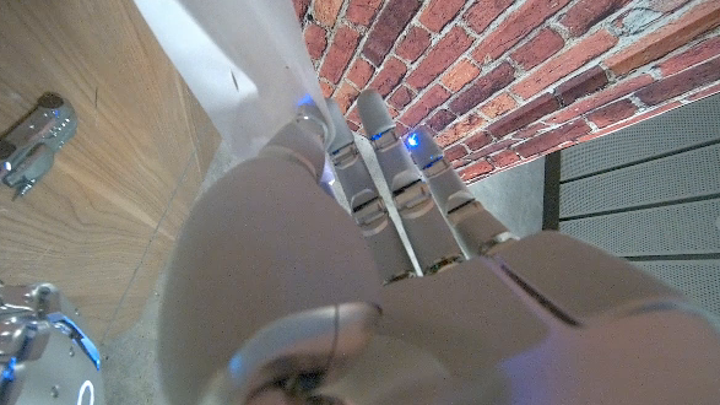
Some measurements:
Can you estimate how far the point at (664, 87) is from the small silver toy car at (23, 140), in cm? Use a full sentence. Taking depth into account, the small silver toy car at (23, 140) and the point at (664, 87) are 95.8 cm apart.
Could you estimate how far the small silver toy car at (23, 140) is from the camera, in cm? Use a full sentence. The z-distance from the camera to the small silver toy car at (23, 140) is 17.3 cm.
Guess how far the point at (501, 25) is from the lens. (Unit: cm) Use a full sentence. Looking through the camera, the point at (501, 25) is about 56.7 cm away.
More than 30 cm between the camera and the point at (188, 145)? yes
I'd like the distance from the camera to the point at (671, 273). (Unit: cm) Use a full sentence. Seen from the camera, the point at (671, 273) lies at a depth of 108.6 cm.
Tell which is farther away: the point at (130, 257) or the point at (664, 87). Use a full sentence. Of the point at (130, 257) and the point at (664, 87), the more distant from the viewpoint is the point at (664, 87).
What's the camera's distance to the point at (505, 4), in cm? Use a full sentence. The z-distance from the camera to the point at (505, 4) is 53.4 cm.
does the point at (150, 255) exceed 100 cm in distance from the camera no
